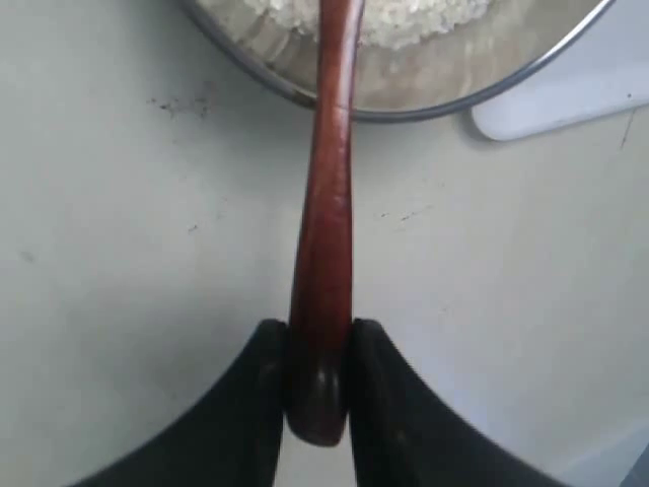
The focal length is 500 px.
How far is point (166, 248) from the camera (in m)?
0.197
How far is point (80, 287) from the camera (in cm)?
19.1
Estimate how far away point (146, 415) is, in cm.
25.2
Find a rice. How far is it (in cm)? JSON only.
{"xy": [416, 15], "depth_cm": 13.8}
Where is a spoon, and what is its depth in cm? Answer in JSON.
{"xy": [327, 213], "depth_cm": 10.4}
